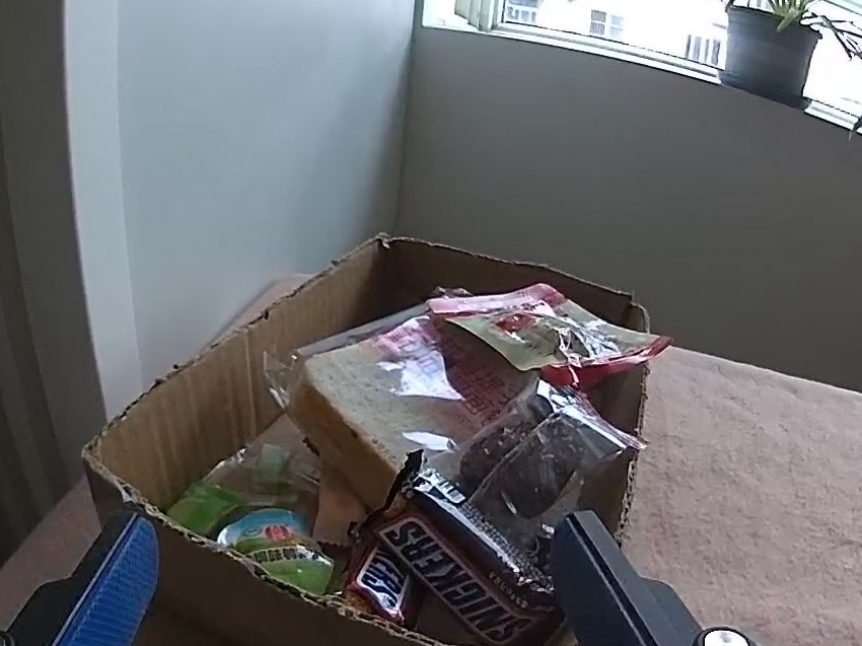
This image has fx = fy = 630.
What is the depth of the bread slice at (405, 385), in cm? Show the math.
Real size ≈ 8.4 cm
Edges: (317, 448), (473, 338)
Size in the image = √((473 - 317)² + (448 - 338)²) = 191 px
Depth = focal length × real size / size in the image = 630 × 8.4 / 191 = 27.7 cm
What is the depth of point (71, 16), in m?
0.19
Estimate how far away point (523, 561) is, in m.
0.18
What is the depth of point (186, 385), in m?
0.24
